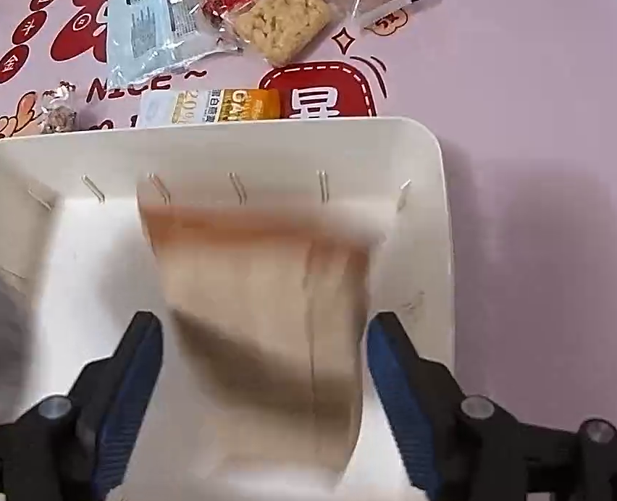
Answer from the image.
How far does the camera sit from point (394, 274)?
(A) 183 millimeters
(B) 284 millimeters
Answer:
(B) 284 millimeters
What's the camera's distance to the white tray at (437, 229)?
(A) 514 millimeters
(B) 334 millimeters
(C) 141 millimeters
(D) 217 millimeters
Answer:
(D) 217 millimeters
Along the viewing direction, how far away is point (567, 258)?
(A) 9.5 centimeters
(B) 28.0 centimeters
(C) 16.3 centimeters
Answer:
(B) 28.0 centimeters
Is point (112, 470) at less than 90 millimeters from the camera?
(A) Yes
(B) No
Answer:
(A) Yes
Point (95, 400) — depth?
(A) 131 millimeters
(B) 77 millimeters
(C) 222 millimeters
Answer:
(B) 77 millimeters
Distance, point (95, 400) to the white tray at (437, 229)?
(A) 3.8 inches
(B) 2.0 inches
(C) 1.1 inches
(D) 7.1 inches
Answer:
(D) 7.1 inches
